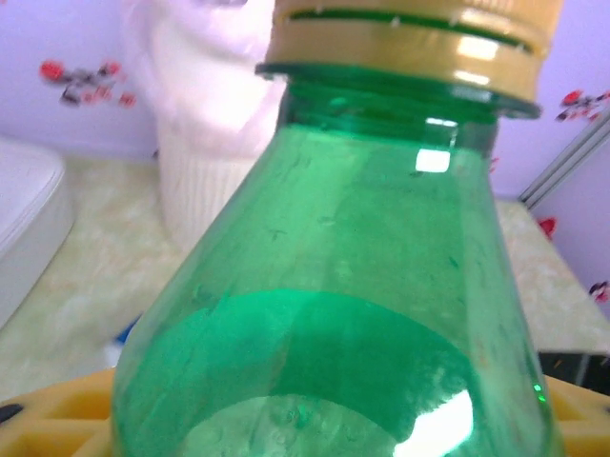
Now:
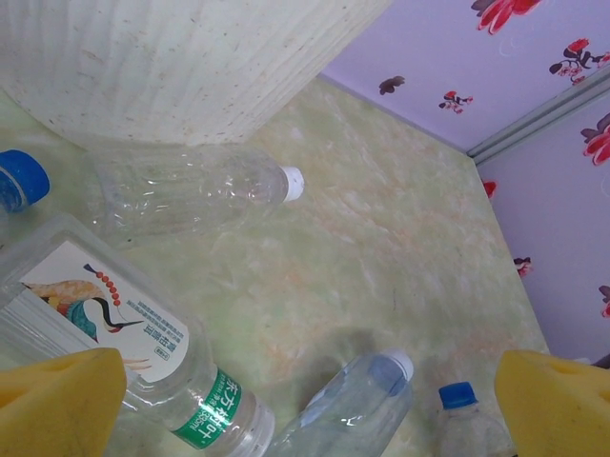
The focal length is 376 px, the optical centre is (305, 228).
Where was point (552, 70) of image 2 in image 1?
[559, 120]
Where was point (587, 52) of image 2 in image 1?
[587, 97]
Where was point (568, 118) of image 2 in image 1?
[601, 148]
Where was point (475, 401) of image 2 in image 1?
hidden
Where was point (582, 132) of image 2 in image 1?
out of view
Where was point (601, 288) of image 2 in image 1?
out of view
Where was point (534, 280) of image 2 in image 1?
out of view
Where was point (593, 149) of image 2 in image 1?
out of view
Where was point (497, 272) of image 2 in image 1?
[560, 301]
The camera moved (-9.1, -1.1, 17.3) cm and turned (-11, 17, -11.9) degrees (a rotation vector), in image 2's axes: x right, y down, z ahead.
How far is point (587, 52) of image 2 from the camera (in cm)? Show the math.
In image 1: (587, 97)
Lens distortion: small
Without the rotation = (587, 97) rotated by (11, -17, 11.9) degrees = (478, 86)
Disparity in x = 478 − 587 = -109 px
Pixels from centre = 478 − 305 = 173 px
Depth = (focal length × move right − pixels from centre × move ahead) ÷ disparity = (376 × (-9.1) − 173 × 17.3) ÷ (-109) = (-3421.6 − 2992.9) ÷ (-109) = -6414.5 ÷ (-109) = 58.8 cm
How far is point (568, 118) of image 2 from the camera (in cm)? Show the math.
In image 1: (601, 148)
Lens distortion: small
Without the rotation = (601, 148) rotated by (11, -17, 11.9) degrees = (474, 135)
Disparity in x = 474 − 568 = -94 px
Pixels from centre = 474 − 305 = 169 px
Depth = (focal length × move right − pixels from centre × move ahead) ÷ disparity = (376 × (-9.1) − 169 × 17.3) ÷ (-94) = (-3421.6 − 2923.7) ÷ (-94) = -6345.3 ÷ (-94) = 67.5 cm
